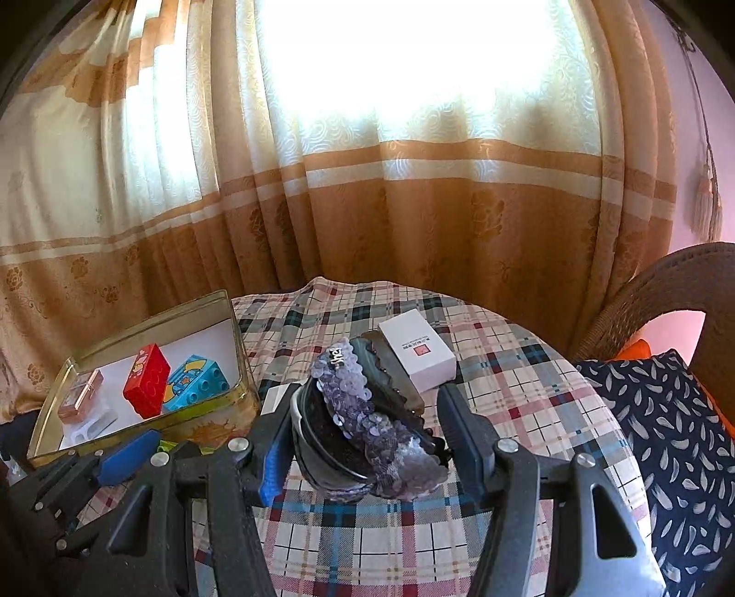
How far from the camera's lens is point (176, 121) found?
53.8 centimetres

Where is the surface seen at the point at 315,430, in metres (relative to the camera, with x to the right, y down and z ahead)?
(-0.019, 0.039, 0.091)

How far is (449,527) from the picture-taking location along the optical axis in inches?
4.73

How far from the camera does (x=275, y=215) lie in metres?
0.58

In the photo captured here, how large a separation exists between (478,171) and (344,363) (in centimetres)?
36.3

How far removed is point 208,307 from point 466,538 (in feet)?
1.16

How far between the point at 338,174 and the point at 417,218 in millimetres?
169

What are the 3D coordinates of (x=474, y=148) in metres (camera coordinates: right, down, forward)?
(0.148, -0.239, 0.329)

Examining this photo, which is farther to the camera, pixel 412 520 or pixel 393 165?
pixel 393 165

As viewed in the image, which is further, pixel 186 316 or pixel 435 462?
pixel 186 316

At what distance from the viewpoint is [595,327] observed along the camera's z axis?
301mm

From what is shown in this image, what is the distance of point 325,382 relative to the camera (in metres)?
0.10

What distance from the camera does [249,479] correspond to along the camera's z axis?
6.4 cm

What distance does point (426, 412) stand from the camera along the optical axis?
200 millimetres

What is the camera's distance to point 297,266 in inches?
25.21

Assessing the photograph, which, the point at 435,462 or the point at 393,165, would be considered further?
the point at 393,165

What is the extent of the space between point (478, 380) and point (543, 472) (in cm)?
15.1

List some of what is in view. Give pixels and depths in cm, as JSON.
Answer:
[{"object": "counter", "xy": [528, 391], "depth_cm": 18.5}]
